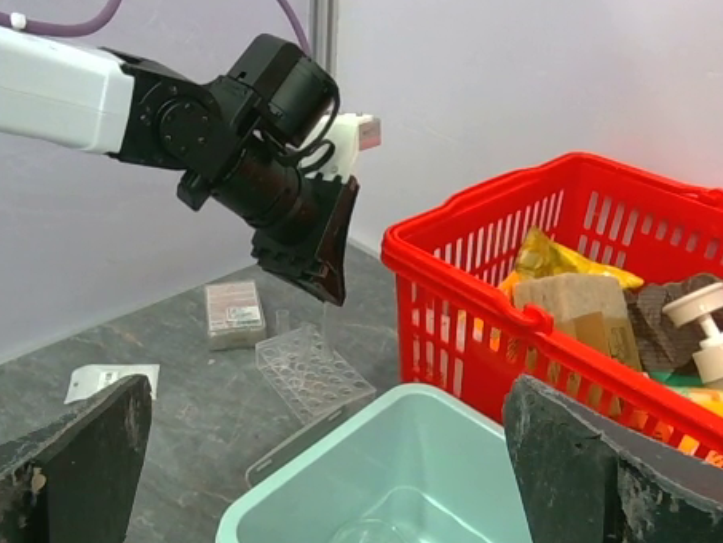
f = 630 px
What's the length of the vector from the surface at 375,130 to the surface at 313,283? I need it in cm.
~14.5 cm
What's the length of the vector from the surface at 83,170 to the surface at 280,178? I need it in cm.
~40.2 cm
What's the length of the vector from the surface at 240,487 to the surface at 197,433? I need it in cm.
~8.5 cm
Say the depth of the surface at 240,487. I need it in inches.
~22.4 in
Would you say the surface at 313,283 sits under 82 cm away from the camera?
Yes
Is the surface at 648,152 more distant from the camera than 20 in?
Yes
